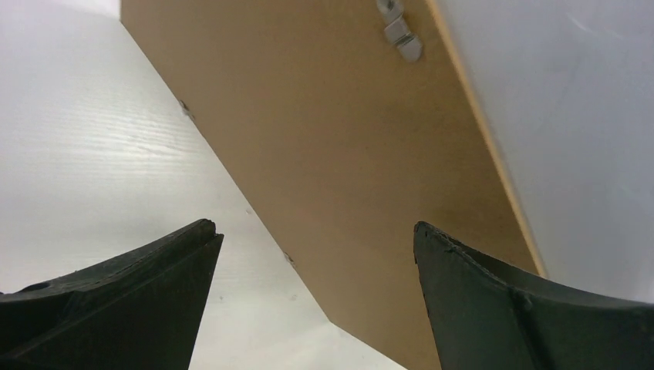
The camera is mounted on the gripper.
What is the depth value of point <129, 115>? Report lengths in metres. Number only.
0.316
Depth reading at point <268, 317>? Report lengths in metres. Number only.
0.391
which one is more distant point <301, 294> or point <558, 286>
point <301, 294>
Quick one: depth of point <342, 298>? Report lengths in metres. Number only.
0.326
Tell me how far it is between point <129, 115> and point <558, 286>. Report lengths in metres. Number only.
0.352
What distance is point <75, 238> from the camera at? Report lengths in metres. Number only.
0.302
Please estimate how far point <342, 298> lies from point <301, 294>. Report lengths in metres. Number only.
0.098
